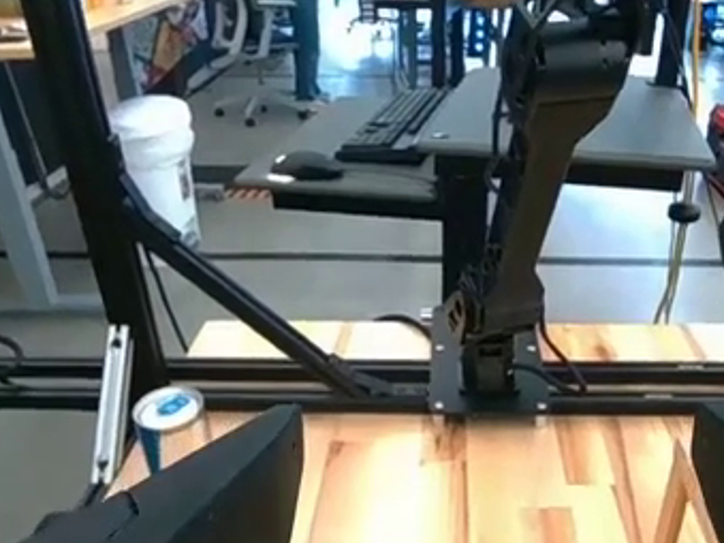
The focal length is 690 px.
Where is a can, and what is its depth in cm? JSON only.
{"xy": [169, 415], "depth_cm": 53.4}
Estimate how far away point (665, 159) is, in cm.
105.0
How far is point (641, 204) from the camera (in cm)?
366.7
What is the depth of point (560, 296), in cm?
276.8
